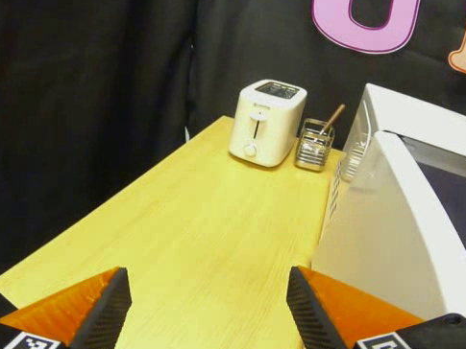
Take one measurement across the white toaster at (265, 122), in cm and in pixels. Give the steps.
Physical span ≈ 13.5 cm
Edge pixels: (235, 115), (297, 130)
Apparent span = sqrt((297 - 235)^2 + (130 - 115)^2) = 64 px
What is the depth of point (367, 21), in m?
0.651
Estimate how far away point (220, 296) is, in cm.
32.7
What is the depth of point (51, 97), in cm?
50.3
